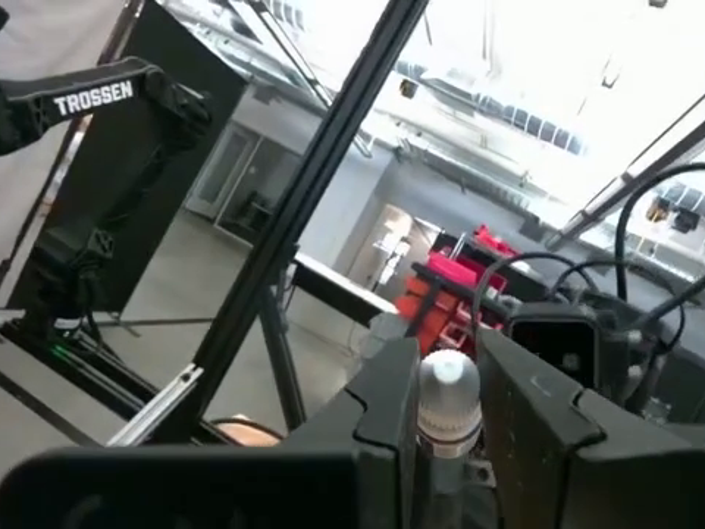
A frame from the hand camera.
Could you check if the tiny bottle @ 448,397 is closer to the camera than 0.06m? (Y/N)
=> N
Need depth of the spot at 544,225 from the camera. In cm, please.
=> 446.7cm
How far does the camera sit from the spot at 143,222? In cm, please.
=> 300.7cm
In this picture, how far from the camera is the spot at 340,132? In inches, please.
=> 22.4in
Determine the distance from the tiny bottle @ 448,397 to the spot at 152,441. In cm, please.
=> 59.0cm
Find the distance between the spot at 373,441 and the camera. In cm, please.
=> 6.0cm
